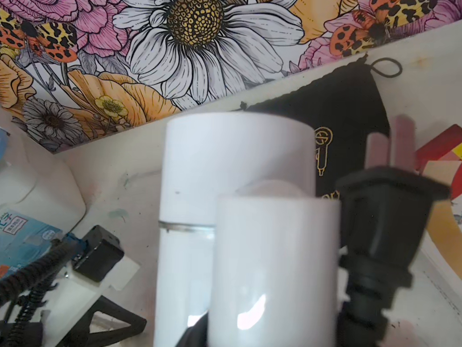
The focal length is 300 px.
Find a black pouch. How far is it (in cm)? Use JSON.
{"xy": [338, 105], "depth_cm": 38.9}
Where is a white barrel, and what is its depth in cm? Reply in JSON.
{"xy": [272, 308], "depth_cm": 6.7}
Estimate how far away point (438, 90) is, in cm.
37.1
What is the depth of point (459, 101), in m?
0.351
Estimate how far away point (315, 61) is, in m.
0.523
